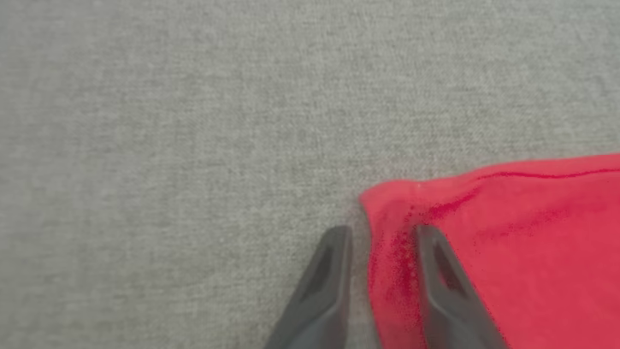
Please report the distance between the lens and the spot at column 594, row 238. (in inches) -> 3.8 inches
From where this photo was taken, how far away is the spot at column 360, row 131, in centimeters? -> 11.9 centimeters
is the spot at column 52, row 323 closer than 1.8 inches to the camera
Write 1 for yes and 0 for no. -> 0
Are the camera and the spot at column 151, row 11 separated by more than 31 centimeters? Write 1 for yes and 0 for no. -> 0
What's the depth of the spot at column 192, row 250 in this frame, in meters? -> 0.103 meters
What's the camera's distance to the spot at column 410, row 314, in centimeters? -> 9.0 centimeters
